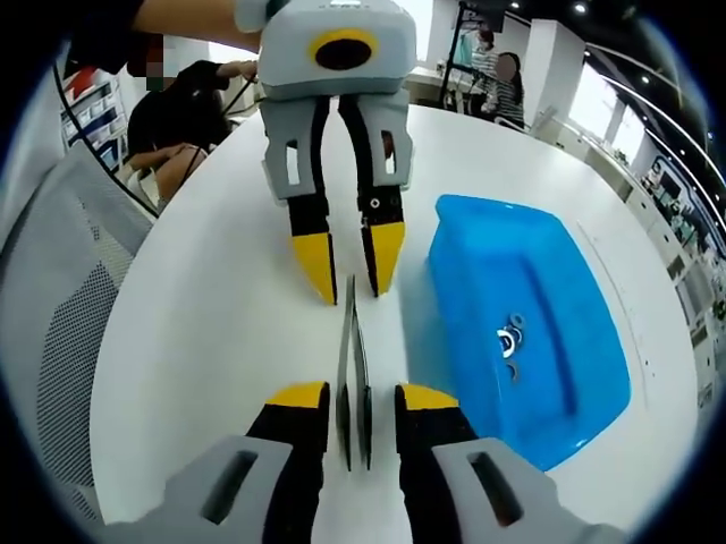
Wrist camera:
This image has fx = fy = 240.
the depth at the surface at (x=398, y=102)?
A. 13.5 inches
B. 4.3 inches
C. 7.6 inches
B
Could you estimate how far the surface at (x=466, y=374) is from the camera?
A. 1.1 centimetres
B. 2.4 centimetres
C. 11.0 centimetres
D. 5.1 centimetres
C
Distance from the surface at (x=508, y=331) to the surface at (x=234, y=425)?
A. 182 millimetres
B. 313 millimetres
A
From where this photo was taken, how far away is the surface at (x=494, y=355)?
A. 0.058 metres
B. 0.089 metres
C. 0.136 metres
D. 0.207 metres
B
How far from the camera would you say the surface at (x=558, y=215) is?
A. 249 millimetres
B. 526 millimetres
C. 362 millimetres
A
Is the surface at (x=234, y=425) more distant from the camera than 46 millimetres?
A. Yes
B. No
A
